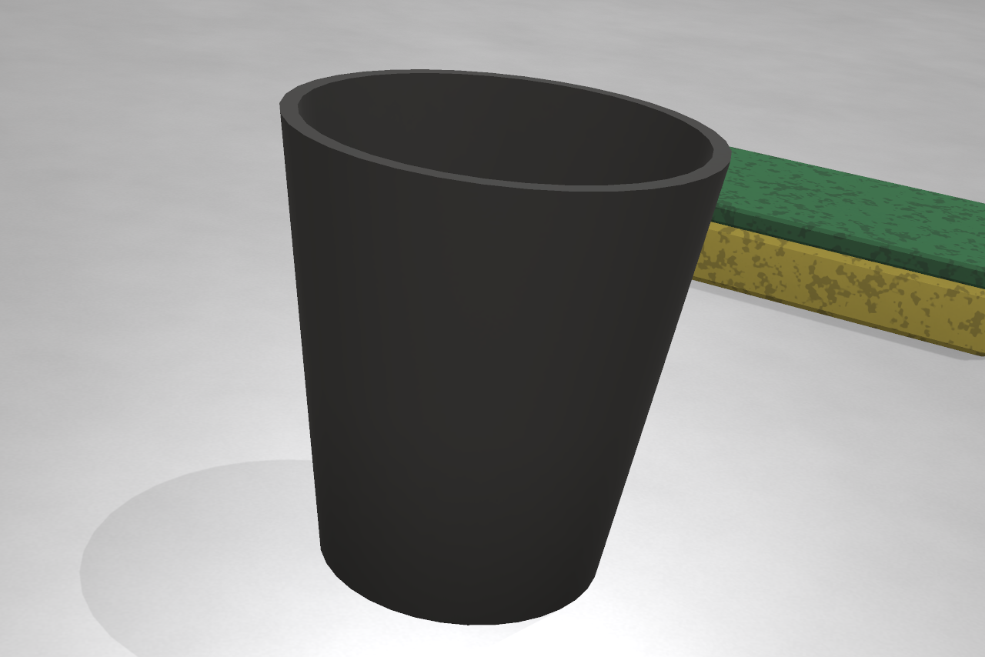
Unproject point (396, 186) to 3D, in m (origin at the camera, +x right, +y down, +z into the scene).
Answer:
(-0.014, -0.021, 0.205)

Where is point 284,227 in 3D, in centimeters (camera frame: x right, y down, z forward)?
(-6.3, -3.1, 42.6)

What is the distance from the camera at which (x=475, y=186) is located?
0.20 metres

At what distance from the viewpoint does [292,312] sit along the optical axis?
364 mm

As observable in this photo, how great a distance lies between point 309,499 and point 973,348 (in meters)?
0.20

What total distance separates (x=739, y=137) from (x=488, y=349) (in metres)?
0.40

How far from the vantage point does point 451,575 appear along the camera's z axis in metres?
0.24

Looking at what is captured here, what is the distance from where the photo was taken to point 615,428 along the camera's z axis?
233 millimetres

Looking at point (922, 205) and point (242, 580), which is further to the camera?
point (922, 205)

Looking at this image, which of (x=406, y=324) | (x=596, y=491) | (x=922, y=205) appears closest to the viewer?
(x=406, y=324)

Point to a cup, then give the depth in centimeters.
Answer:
[484,322], 21.2 centimeters

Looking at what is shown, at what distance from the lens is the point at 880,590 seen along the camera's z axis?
0.27m

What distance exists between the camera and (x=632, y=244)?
0.21 m

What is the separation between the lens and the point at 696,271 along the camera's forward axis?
417 mm

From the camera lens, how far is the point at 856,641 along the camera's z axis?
25.1cm

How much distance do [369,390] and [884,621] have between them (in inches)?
4.22
